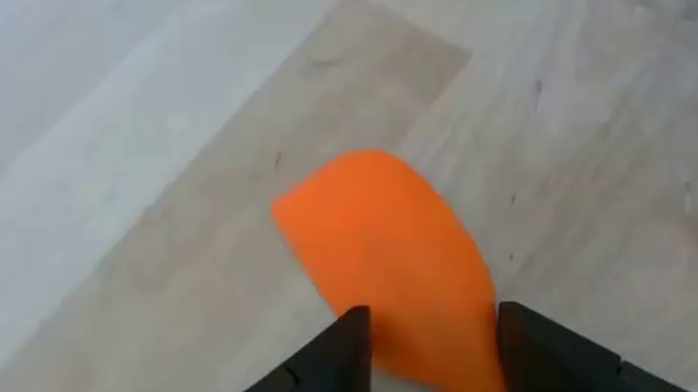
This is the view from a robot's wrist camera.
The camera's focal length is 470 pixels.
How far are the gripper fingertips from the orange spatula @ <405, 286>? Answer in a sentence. The gap between the jaw tips and the orange spatula @ <405, 286> is about 10 mm.
